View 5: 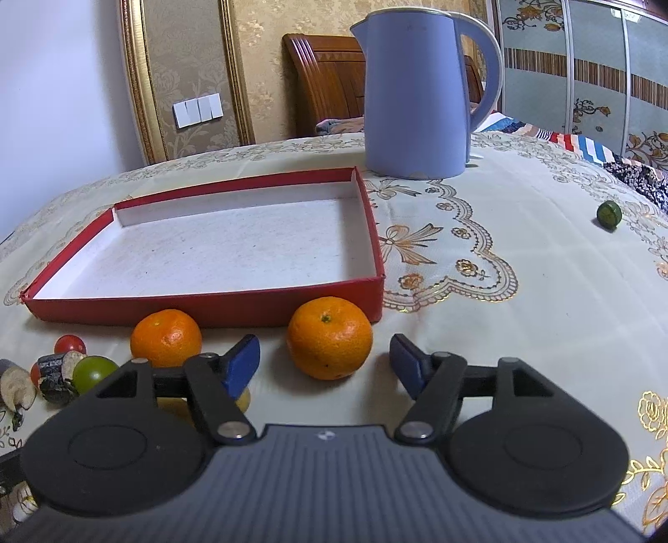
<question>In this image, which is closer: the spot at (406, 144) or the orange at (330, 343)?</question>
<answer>orange at (330, 343)</answer>
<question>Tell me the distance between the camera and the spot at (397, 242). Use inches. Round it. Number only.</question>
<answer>10</answer>
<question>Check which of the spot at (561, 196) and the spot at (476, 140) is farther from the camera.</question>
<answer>spot at (476, 140)</answer>
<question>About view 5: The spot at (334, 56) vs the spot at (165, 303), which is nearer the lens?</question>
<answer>spot at (165, 303)</answer>
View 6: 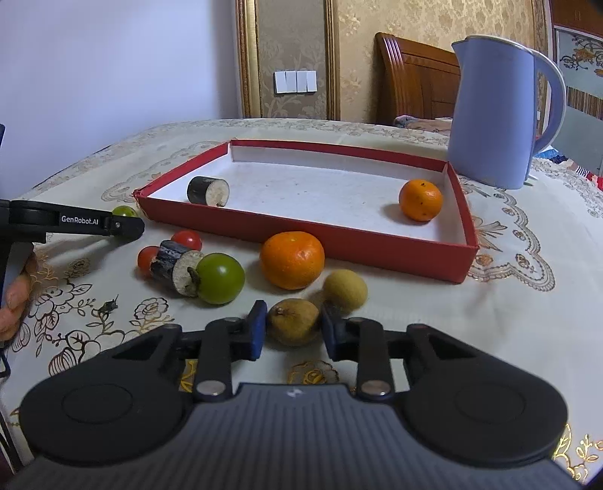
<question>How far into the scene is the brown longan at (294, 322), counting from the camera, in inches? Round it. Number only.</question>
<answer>5</answer>
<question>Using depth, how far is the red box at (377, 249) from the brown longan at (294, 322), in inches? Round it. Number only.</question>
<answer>4</answer>
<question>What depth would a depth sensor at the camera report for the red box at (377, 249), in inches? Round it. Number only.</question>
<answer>8</answer>
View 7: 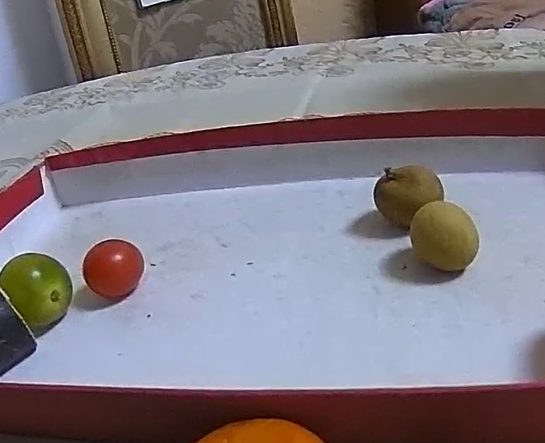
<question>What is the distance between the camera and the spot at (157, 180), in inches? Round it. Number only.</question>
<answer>14</answer>
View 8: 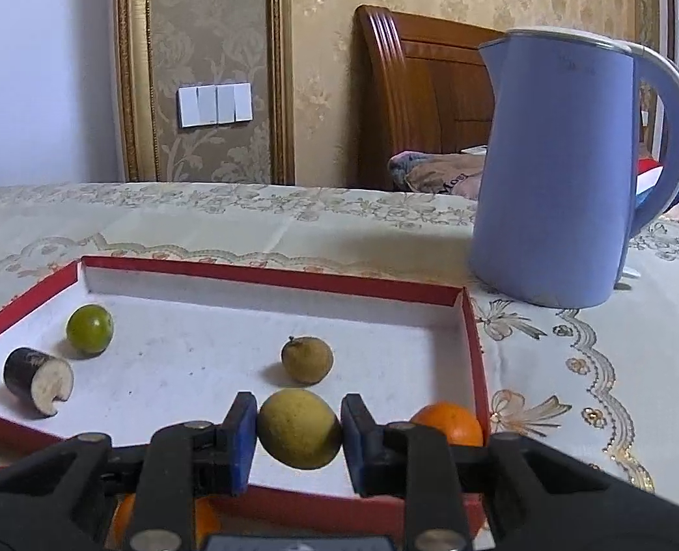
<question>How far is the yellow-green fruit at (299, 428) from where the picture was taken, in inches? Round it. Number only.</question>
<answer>5</answer>
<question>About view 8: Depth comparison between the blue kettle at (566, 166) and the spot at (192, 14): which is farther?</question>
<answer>spot at (192, 14)</answer>
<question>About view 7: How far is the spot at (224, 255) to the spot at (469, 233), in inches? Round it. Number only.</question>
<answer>4</answer>
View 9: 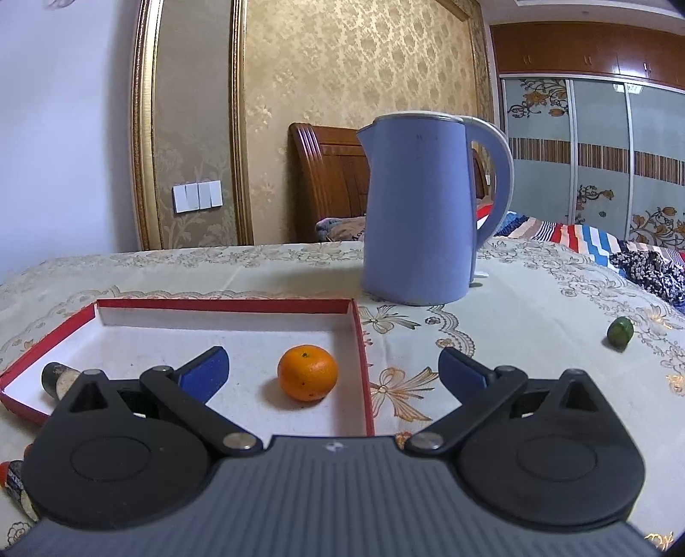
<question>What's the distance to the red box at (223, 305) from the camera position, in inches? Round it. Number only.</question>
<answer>13</answer>
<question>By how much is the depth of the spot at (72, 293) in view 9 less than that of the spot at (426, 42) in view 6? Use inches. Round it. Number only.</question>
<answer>27</answer>
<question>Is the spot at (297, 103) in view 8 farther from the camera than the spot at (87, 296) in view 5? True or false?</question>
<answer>True</answer>
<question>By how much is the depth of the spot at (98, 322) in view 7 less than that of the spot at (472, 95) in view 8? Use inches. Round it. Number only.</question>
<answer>45</answer>
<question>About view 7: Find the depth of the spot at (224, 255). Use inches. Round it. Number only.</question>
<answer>11</answer>
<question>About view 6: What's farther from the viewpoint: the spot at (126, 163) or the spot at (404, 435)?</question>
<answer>spot at (126, 163)</answer>
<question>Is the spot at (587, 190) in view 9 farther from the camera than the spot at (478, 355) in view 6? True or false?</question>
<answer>True</answer>
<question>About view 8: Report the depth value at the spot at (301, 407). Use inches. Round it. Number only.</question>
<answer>5</answer>
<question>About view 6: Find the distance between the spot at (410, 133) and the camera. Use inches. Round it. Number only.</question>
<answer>23</answer>
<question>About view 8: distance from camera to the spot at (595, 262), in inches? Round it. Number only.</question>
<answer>15</answer>
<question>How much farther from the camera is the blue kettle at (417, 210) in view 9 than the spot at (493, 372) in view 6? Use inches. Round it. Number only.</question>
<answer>12</answer>
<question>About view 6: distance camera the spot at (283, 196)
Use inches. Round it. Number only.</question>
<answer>12</answer>
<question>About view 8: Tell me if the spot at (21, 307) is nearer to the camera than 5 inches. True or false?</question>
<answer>False</answer>
